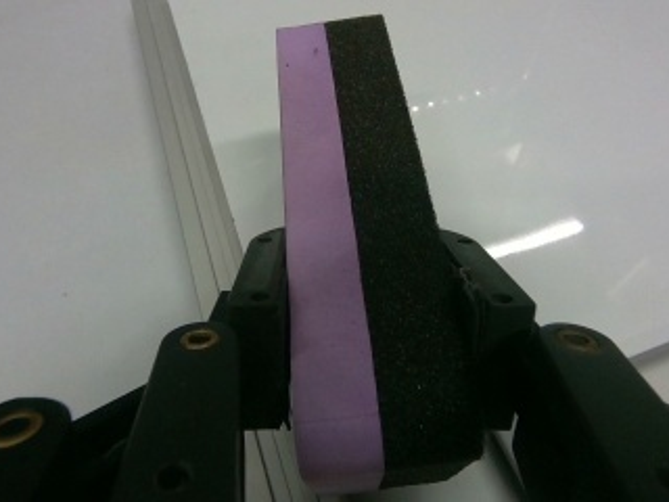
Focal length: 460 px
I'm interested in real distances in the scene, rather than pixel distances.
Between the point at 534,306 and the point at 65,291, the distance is 14.8 cm.
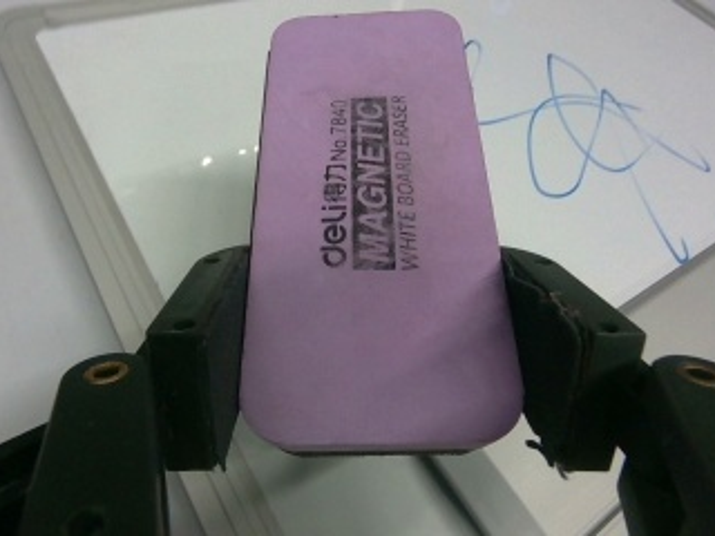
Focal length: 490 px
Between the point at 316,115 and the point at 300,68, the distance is 1.6 cm.
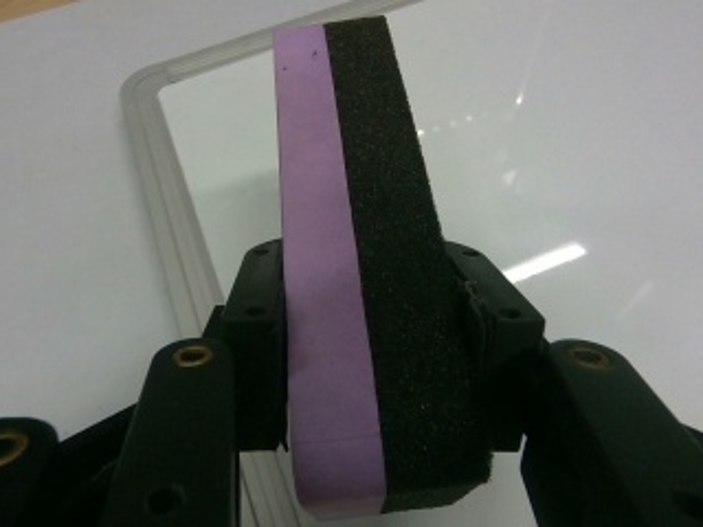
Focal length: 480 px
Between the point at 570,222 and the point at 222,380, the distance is 15.1 cm.
